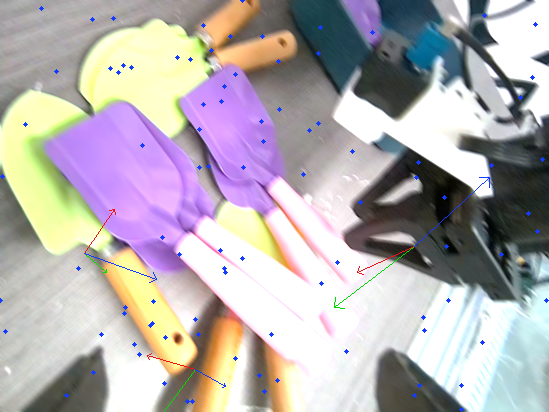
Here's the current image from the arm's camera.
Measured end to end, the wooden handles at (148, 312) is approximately 7.9 centimetres.
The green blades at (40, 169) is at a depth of 20.1 centimetres.
